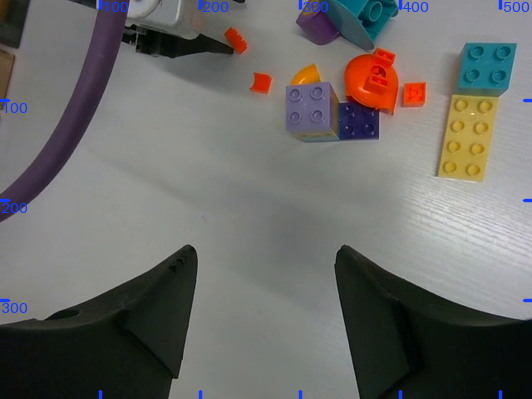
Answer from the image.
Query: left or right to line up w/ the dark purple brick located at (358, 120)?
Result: That's right.
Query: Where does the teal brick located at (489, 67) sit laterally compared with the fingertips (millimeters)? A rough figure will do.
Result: Best guess: 156 millimeters right.
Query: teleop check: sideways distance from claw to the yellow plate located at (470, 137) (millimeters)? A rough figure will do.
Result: Just about 155 millimeters right.
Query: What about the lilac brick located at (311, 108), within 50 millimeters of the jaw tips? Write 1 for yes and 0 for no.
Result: 0
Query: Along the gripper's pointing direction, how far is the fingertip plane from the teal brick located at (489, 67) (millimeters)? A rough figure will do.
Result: Around 137 millimeters forward.
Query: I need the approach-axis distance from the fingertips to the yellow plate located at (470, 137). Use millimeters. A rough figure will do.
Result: 118 millimeters or so.
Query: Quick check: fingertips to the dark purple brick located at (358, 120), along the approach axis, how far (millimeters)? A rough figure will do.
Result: 150 millimeters ahead.
